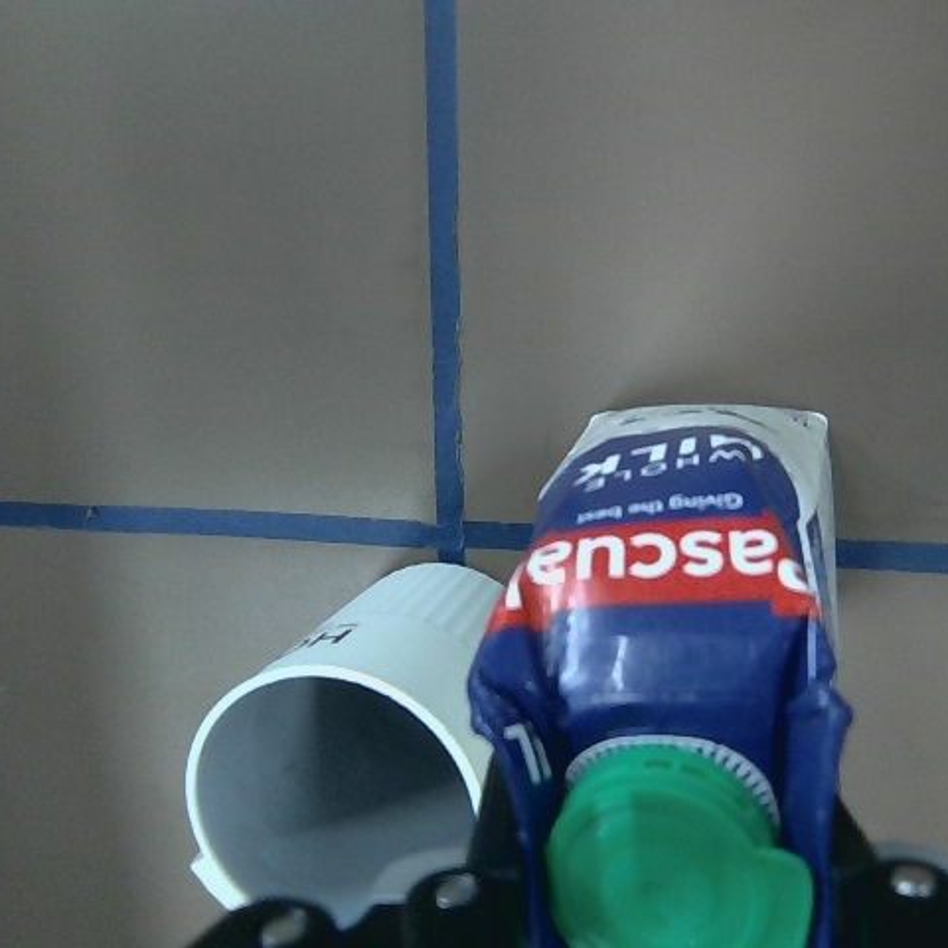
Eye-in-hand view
Q: If we only count the gripper's forward direction, how far is the cup from the fingertips? Give it in centimetres.
A: 13.6 cm
Q: My fingers vs the cup: how far apart, left to right? Give it in centimetres.
A: left: 9.2 cm
